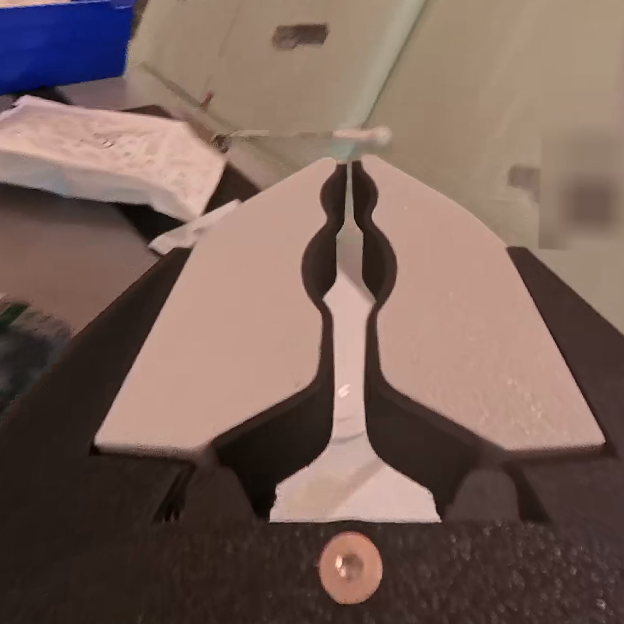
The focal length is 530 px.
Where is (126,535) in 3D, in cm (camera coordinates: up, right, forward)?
(-2.2, -1.9, 6.4)

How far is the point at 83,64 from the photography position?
592 millimetres

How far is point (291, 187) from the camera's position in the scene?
0.110m

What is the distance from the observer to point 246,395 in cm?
7.5

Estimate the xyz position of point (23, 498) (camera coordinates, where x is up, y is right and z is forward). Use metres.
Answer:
(-0.019, -0.031, 0.067)

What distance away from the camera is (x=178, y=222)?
1.597ft

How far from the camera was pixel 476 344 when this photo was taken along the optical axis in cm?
7.8

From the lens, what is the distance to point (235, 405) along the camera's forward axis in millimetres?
74

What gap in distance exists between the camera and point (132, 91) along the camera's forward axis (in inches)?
24.59

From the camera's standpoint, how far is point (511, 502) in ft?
0.205

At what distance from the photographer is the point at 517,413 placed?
0.070 metres
